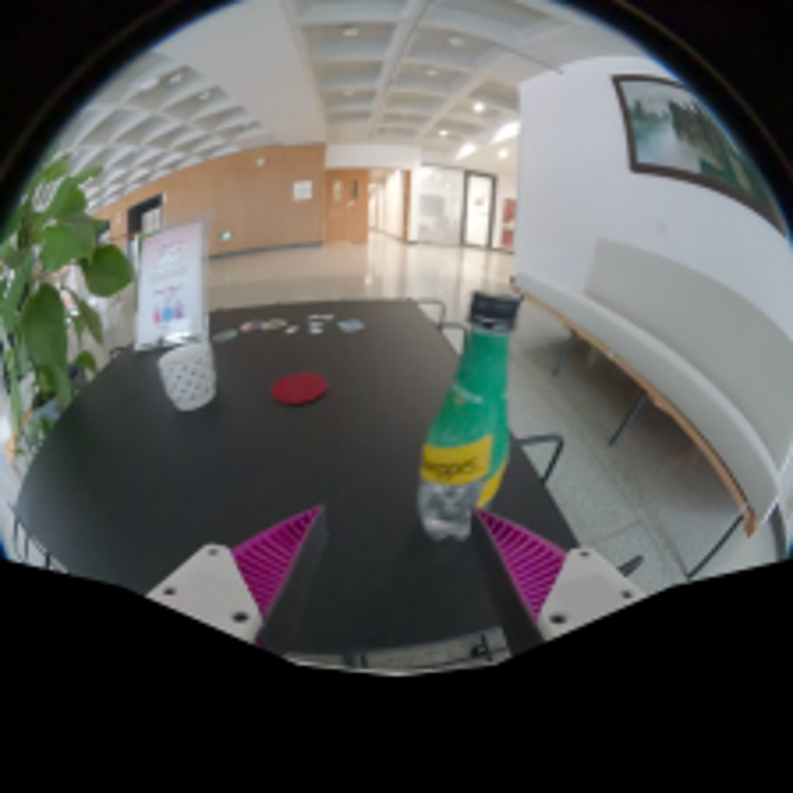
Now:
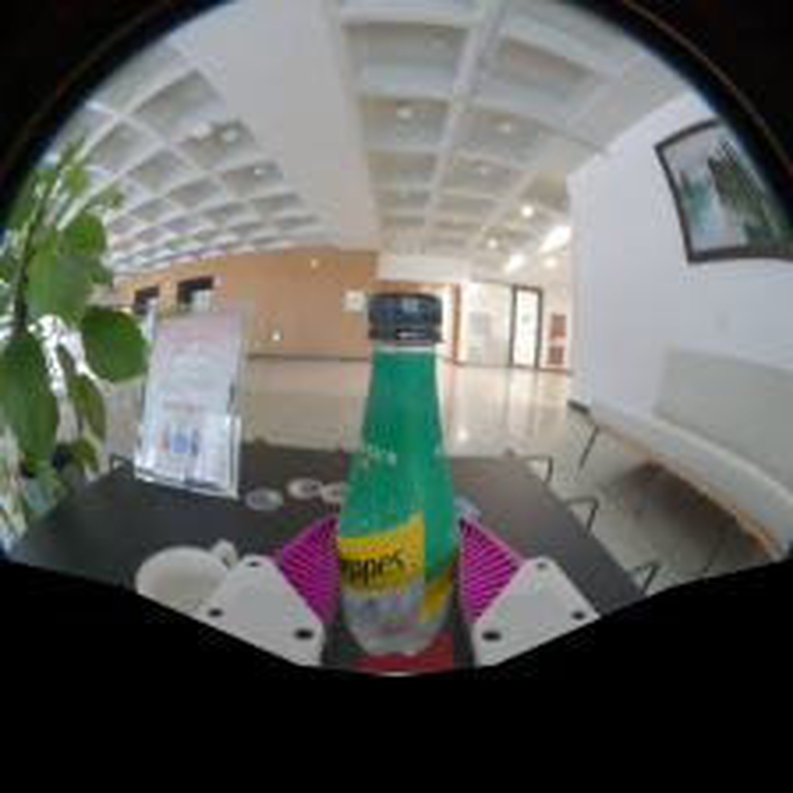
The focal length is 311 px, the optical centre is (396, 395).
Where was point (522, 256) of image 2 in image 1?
[473, 145]
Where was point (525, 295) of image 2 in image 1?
[478, 180]
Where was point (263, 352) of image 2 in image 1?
[215, 252]
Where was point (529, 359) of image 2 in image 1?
[481, 239]
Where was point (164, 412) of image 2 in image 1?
[155, 297]
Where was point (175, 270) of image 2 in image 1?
[124, 200]
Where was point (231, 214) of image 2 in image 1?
[177, 136]
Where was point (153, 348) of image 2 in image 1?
[142, 258]
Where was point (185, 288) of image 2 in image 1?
[135, 213]
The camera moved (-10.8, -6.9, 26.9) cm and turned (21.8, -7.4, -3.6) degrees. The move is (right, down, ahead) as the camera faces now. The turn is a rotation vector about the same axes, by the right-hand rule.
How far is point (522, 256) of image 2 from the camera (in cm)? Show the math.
Match in image 1: (473, 145)
Lens distortion: too large to triangulate
Depth ~ 593.7 cm
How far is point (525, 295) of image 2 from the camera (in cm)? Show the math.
Match in image 1: (478, 180)
Lens distortion: too large to triangulate
Depth ~ 633.7 cm
